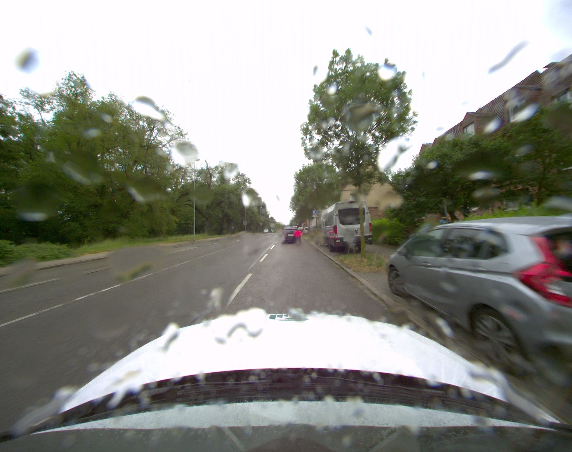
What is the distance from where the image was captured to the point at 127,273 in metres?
8.21

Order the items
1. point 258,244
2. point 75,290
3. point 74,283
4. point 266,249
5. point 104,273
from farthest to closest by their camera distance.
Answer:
point 258,244, point 266,249, point 104,273, point 74,283, point 75,290

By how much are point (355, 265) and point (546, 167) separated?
7.72 meters

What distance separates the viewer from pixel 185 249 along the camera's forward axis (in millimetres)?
18118

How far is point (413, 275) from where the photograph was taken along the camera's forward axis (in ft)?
13.7

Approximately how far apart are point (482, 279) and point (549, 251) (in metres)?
0.59

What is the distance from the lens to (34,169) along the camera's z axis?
2435cm

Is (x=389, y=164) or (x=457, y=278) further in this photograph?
(x=389, y=164)

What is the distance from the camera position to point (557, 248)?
2436 millimetres

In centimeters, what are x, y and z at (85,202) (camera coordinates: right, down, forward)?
(-2279, -263, 2659)

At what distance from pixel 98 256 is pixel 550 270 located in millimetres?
18610

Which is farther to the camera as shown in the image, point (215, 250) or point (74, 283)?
point (215, 250)

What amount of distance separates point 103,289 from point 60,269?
24.2 ft

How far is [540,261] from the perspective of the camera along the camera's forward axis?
83.6 inches

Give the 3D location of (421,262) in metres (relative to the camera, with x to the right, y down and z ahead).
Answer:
(2.21, 0.58, 3.87)

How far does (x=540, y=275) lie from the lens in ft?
6.86

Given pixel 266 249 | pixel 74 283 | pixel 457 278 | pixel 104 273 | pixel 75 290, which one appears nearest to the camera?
pixel 457 278

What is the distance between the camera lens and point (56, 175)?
1038 inches

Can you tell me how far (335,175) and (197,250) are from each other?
1099 centimetres

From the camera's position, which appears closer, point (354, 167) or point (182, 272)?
point (182, 272)

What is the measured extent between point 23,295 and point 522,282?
9.18 meters

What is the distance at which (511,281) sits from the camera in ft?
7.21

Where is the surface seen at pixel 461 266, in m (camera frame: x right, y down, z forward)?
(2.19, 0.49, 2.96)
